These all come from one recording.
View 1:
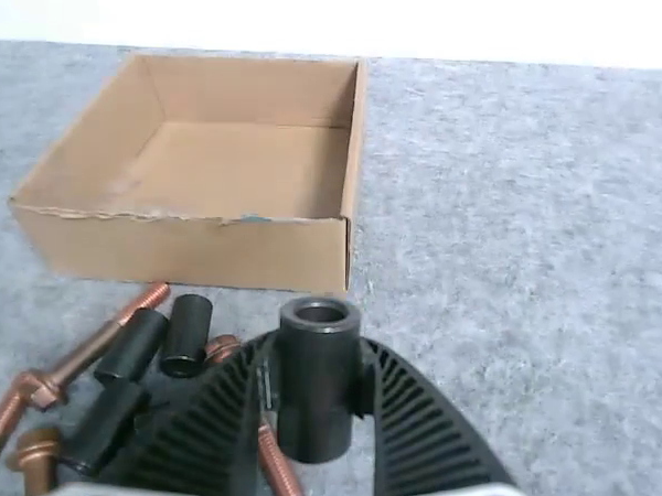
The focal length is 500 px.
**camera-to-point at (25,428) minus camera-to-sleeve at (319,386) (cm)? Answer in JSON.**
{"answer_cm": 8.7}

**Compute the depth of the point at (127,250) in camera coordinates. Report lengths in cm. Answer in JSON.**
{"answer_cm": 23.3}

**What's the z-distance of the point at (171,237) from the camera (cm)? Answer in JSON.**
{"answer_cm": 22.2}

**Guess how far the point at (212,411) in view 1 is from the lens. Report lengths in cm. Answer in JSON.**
{"answer_cm": 9.5}

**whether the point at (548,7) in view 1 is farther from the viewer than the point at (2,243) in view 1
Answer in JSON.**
{"answer": true}

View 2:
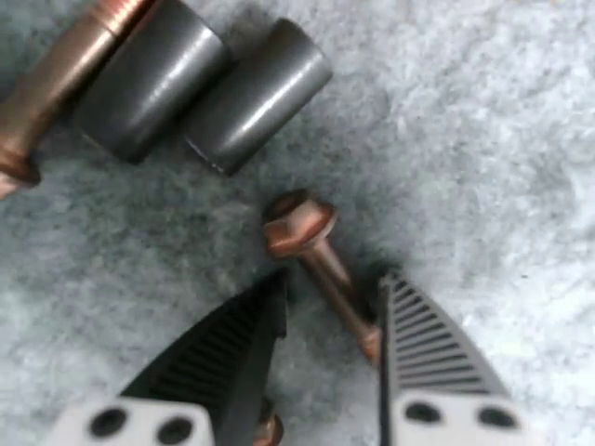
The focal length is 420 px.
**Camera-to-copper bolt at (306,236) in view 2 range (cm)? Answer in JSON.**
{"answer_cm": 10.4}

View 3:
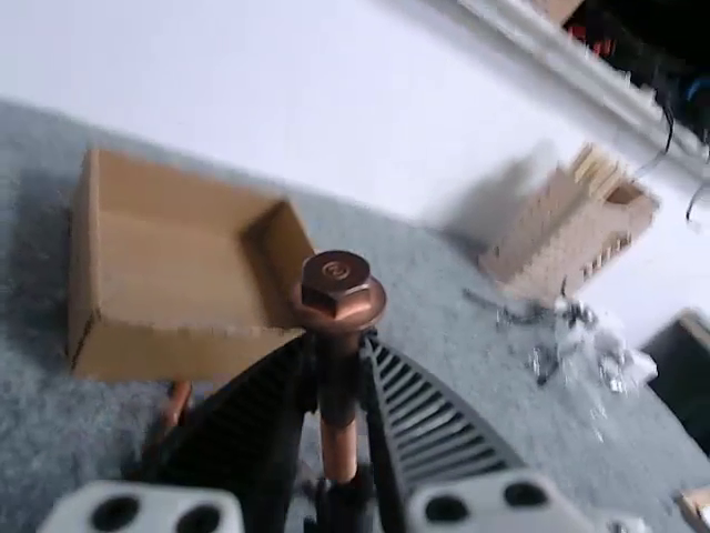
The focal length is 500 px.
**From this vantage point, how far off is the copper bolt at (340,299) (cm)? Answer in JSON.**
{"answer_cm": 10.8}

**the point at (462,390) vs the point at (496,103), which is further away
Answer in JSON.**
{"answer": "point at (496,103)"}

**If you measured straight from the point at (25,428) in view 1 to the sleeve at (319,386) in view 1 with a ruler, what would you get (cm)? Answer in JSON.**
{"answer_cm": 15.3}

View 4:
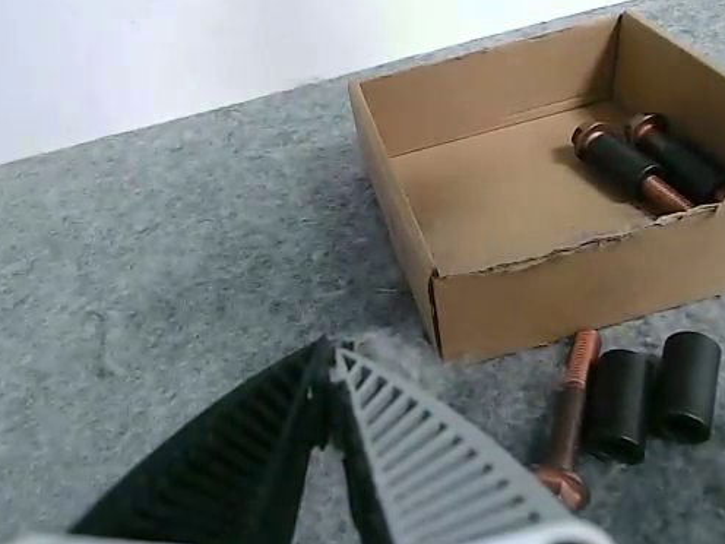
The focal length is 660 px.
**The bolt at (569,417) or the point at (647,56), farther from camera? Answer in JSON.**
{"answer": "point at (647,56)"}

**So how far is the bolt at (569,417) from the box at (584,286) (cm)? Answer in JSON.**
{"answer_cm": 4.5}

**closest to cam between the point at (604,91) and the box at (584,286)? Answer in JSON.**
{"answer": "box at (584,286)"}

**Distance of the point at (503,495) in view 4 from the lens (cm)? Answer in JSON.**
{"answer_cm": 8.9}

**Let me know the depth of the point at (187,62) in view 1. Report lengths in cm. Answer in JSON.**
{"answer_cm": 32.4}

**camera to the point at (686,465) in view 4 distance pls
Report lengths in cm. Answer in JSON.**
{"answer_cm": 20.5}

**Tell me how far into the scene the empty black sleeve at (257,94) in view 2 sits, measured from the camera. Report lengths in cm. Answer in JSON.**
{"answer_cm": 9.1}

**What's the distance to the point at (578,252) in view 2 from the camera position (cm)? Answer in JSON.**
{"answer_cm": 13.0}

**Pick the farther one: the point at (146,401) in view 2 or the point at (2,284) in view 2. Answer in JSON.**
{"answer": "point at (2,284) in view 2"}

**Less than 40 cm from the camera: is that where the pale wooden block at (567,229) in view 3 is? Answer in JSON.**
{"answer": false}

